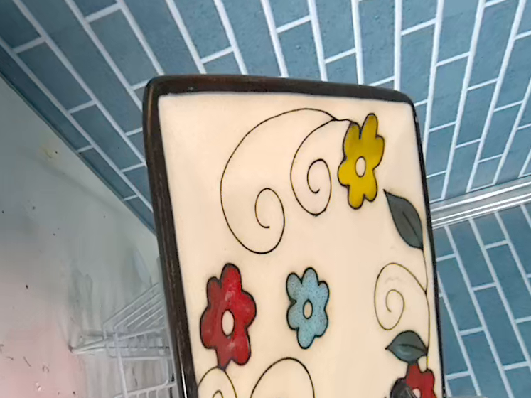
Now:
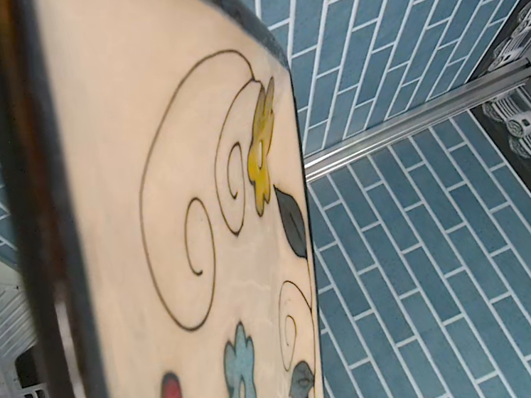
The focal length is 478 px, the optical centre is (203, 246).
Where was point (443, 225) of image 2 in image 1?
out of view
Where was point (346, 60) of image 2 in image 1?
out of view
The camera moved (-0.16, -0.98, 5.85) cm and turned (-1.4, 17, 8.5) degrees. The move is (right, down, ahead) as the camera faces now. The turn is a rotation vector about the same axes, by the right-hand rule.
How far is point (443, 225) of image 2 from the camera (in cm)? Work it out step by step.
Same point in image 1: out of view, so can't triangulate
Depth by eye ≈ 82.2 cm
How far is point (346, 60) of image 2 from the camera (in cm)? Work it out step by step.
Same point in image 1: out of view, so can't triangulate
Depth by eye ≈ 65.2 cm
